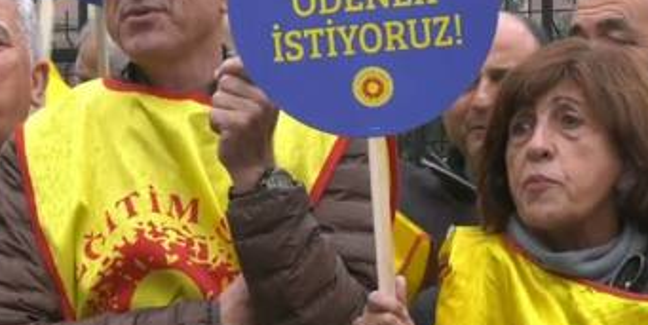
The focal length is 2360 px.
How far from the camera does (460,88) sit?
363 cm

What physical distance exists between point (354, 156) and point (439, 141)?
3522 mm

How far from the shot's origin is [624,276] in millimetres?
3823

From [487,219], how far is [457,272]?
0.48 ft

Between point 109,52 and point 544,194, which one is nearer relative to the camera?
point 544,194

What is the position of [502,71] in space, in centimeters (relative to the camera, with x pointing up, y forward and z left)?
(19, 497, -37)

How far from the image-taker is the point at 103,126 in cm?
389

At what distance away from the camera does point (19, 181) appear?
153 inches

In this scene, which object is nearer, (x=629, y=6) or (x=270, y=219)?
(x=270, y=219)

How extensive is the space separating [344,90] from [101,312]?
565mm

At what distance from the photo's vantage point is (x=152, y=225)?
3.80 metres

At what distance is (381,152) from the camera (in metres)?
3.59

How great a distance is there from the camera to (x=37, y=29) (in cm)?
486

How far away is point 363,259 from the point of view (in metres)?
3.84

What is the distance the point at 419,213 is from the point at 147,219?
1.05m

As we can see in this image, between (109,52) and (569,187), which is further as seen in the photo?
(109,52)

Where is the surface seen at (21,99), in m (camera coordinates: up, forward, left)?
(0.13, 4.73, 0.61)

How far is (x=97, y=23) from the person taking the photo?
17.9ft

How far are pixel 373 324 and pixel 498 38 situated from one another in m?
1.62

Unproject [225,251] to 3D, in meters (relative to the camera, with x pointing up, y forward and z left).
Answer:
(-0.14, 3.83, 0.16)

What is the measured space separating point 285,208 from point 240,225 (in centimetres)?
7
